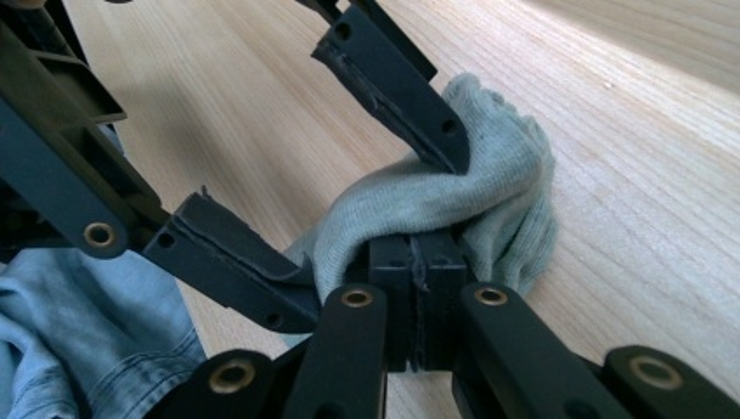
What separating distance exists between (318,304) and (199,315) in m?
0.083

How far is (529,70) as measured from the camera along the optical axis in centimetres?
13.4

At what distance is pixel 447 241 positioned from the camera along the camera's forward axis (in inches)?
2.75

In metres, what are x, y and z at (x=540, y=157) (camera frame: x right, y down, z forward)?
(0.032, -0.010, 0.071)

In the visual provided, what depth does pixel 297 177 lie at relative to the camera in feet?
0.496

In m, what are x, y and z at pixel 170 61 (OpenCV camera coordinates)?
(-0.114, -0.084, 0.216)

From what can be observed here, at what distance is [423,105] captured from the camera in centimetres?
7.2

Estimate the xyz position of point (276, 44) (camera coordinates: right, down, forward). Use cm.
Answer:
(-4.6, -8.3, 18.9)

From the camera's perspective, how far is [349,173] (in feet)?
0.469

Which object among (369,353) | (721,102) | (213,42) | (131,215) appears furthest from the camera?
(213,42)

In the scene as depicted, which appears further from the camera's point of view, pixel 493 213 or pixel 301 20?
pixel 301 20

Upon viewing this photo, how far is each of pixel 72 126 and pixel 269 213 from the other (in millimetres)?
78

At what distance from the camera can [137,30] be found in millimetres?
244

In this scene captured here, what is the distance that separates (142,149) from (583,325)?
20.7 centimetres

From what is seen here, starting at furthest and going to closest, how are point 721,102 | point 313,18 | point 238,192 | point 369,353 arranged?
point 313,18 > point 238,192 > point 721,102 > point 369,353

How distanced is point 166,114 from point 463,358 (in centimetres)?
19.7

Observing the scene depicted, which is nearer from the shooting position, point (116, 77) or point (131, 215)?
point (131, 215)

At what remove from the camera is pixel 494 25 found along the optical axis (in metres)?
0.148

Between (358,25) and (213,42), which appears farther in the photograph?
(213,42)

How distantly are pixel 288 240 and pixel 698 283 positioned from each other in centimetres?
12.2

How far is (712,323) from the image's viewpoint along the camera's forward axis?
9.0 centimetres

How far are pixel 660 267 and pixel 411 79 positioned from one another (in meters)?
0.084

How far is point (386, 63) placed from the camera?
0.068 m
